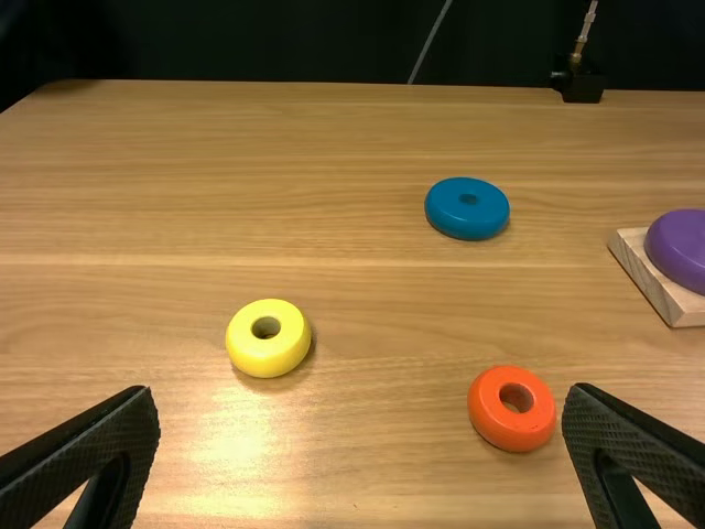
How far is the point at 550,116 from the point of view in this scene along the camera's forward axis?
0.51 m

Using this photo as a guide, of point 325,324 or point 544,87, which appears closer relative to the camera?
point 325,324

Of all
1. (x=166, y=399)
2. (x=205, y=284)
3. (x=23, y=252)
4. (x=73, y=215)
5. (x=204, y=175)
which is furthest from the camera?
(x=204, y=175)

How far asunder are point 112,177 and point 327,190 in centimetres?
19.8

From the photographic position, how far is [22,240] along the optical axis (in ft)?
1.06

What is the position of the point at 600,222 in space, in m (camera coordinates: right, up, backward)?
(0.203, 0.034, -0.355)

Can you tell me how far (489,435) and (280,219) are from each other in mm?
224

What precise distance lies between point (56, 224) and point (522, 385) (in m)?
0.36

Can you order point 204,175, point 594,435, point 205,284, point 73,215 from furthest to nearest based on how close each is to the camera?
point 204,175, point 73,215, point 205,284, point 594,435

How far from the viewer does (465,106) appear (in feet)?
1.72

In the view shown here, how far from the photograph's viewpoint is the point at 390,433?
0.22m

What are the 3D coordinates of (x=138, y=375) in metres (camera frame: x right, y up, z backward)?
(-0.122, -0.063, -0.240)

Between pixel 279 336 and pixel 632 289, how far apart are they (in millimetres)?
243

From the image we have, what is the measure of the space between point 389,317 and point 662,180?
0.32 metres

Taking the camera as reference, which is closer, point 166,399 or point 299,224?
point 166,399

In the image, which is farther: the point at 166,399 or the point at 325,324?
the point at 325,324

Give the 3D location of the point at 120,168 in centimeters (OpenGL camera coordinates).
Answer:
(-22.3, 8.9, -40.4)

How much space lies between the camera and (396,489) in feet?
0.65

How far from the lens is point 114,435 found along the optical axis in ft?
0.23

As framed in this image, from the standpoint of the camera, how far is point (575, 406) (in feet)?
0.25

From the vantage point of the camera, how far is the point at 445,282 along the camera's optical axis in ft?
0.98

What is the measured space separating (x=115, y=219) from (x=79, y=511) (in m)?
0.33

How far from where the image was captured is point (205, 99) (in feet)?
1.71
